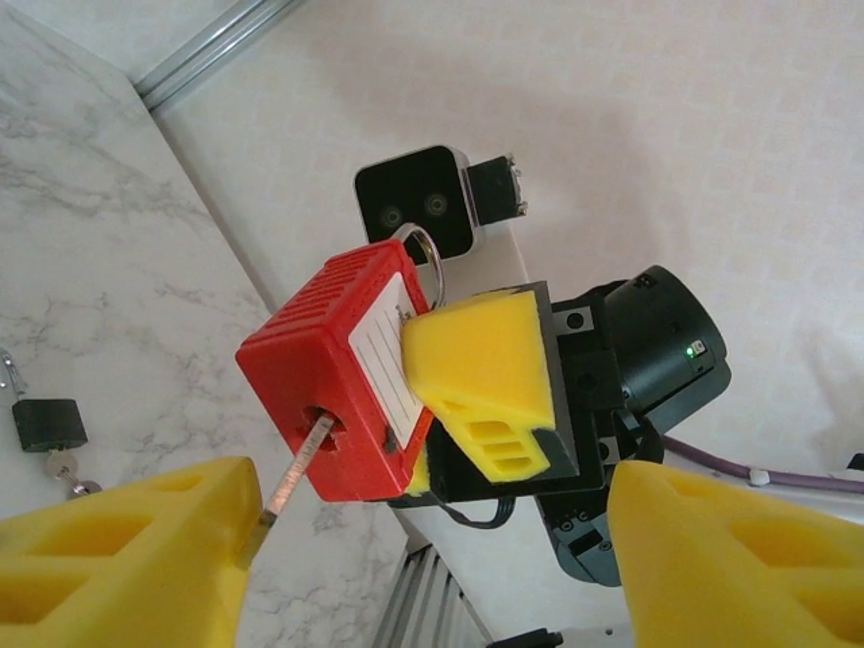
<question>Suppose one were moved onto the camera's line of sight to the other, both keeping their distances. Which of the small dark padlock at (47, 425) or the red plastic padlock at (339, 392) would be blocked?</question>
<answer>the small dark padlock</answer>
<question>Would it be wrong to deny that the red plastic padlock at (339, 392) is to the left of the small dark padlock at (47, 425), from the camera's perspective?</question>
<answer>no</answer>
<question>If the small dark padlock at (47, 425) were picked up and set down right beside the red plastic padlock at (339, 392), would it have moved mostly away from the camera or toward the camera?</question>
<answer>toward the camera</answer>
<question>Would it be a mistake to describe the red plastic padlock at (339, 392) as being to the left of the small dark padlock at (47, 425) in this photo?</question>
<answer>yes</answer>
